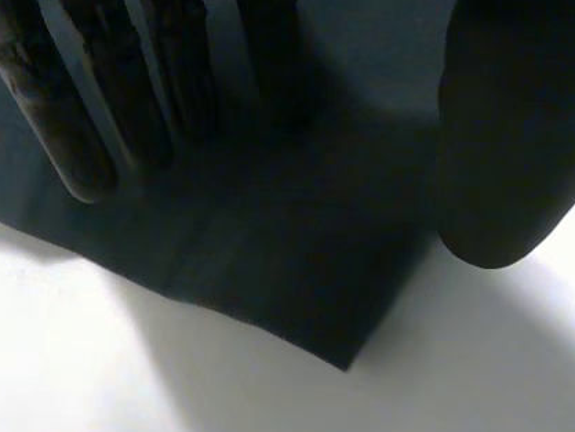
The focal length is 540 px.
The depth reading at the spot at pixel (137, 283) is seventeen centimetres.
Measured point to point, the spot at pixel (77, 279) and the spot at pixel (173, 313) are four centimetres apart.
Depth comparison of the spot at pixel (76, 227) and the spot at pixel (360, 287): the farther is the spot at pixel (76, 227).
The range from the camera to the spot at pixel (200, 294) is sixteen centimetres.
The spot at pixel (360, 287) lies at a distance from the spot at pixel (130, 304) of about seven centimetres.
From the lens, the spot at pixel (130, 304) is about seventeen centimetres away.
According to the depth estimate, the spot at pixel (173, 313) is sixteen centimetres from the camera.
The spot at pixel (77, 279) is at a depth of eighteen centimetres.
